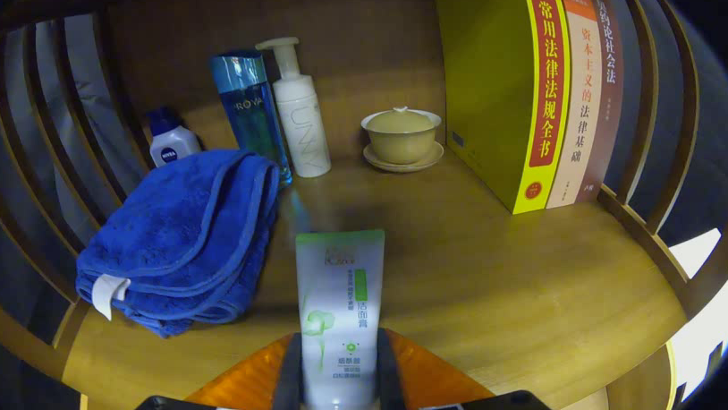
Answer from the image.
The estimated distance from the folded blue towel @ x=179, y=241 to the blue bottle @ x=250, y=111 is 16 cm.
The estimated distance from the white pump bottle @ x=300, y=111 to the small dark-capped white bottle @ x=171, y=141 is 16 cm.
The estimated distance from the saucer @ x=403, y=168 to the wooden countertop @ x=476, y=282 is 16 cm.
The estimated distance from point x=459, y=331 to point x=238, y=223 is 16 cm.
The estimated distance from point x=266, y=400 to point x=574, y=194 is 30 cm.
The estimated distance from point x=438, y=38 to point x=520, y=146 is 19 cm.
